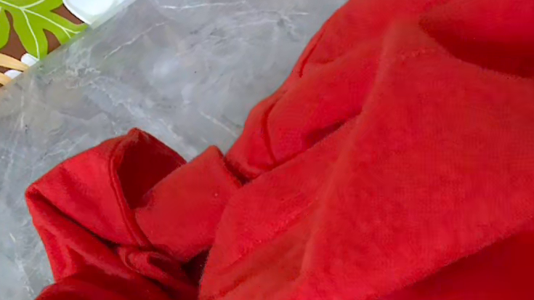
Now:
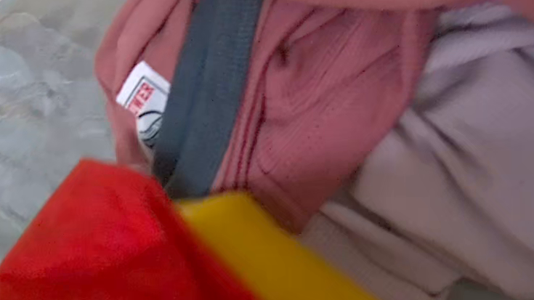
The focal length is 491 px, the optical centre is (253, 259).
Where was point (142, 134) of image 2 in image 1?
hidden
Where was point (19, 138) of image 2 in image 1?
[240, 57]
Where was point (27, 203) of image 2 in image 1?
[244, 113]
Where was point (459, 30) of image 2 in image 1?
out of view
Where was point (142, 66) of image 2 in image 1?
out of view
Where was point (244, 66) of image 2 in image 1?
out of view
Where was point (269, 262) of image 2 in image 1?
out of view
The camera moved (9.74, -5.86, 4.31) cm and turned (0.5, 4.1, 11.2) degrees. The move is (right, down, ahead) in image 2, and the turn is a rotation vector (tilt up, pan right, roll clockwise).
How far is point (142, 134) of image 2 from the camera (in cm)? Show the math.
Same point in image 1: hidden, so can't triangulate
Depth by eye ≈ 19.3 cm
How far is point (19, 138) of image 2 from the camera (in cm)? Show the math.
Same point in image 1: (240, 57)
Lens distortion: small, but non-square pixels can throw off triangulation
Depth by eye ≈ 34.3 cm
